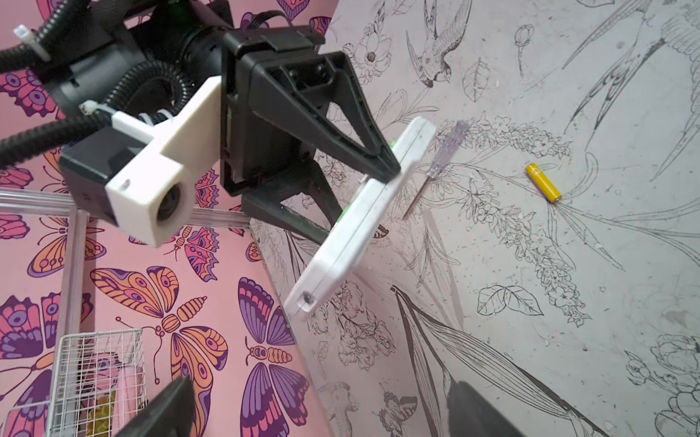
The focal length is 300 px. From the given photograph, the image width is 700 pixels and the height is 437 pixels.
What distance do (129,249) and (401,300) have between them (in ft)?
2.016

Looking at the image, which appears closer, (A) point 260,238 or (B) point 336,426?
(B) point 336,426

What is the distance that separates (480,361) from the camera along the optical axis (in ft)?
1.227

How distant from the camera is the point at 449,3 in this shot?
440mm

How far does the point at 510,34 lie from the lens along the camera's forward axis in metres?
0.379

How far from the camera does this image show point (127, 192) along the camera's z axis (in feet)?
0.390

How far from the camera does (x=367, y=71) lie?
21.53 inches

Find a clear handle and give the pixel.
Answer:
(436, 162)

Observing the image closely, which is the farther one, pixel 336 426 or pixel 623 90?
pixel 336 426

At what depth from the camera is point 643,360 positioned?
28.1cm

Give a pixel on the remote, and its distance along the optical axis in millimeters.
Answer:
(352,223), 132 millimeters

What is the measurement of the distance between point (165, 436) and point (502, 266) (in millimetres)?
364

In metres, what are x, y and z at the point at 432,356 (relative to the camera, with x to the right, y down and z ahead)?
(0.107, 0.174, 0.419)

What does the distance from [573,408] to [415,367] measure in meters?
0.176

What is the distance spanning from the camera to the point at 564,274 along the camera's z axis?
0.324 meters

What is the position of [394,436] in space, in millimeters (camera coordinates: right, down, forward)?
(62, 301, 453)

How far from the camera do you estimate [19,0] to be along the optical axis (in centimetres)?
42.5

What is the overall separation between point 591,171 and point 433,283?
0.202 metres

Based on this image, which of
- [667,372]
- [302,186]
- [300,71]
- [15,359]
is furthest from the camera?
[15,359]
